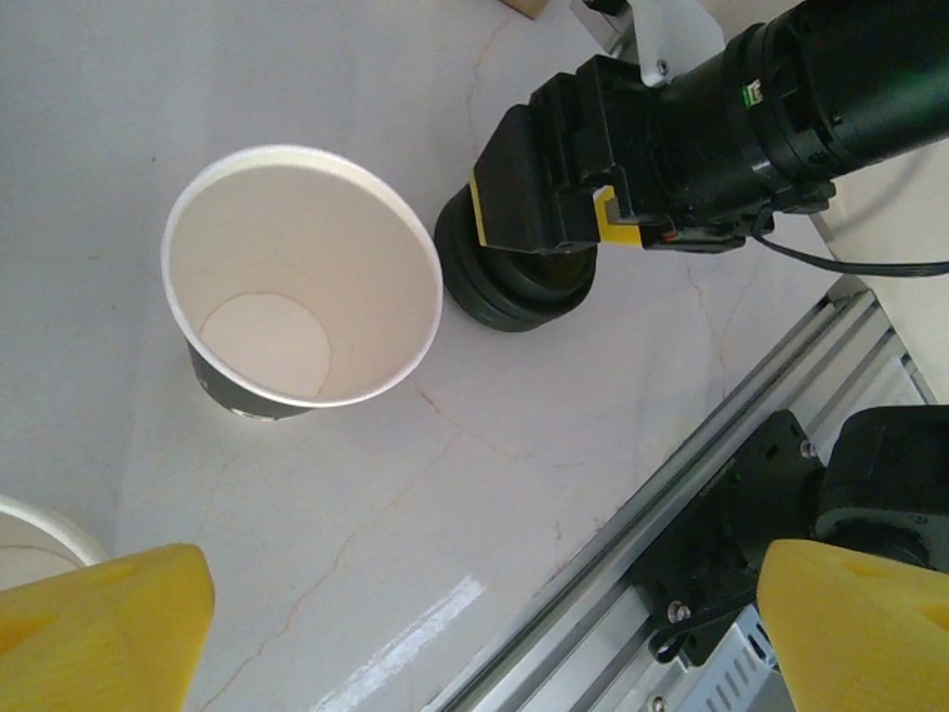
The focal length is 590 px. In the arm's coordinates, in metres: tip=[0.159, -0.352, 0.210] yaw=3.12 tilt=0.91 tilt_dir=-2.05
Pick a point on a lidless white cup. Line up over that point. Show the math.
Lidless white cup: pixel (301, 273)
Where the gripper would land: (269, 564)
Offset right in the picture ≈ -0.006 m, after correcting for the viewing angle (in raw pixels, the point is right of the landing spot)
Offset up in the picture ≈ 0.124 m
Picture right, in the arm's axes = (cos(yaw), sin(yaw)) = (cos(3.12), sin(3.12)) = (-1.000, 0.022)
Picture up, in the arm's axes = (-sin(yaw), cos(yaw)) = (-0.022, -1.000)
Move = offset right * picture right + offset up * picture up = -0.006 * (-1.000, 0.022) + 0.124 * (-0.022, -1.000) = (0.003, -0.124) m
Goal = tip + move = (0.159, -0.352) + (0.003, -0.124) = (0.162, -0.476) m
Distance to move = sqrt(0.003^2 + (-0.124)^2) = 0.124 m
Lined up before moving (within 0.02 m)? 0.124 >= 0.02, so no
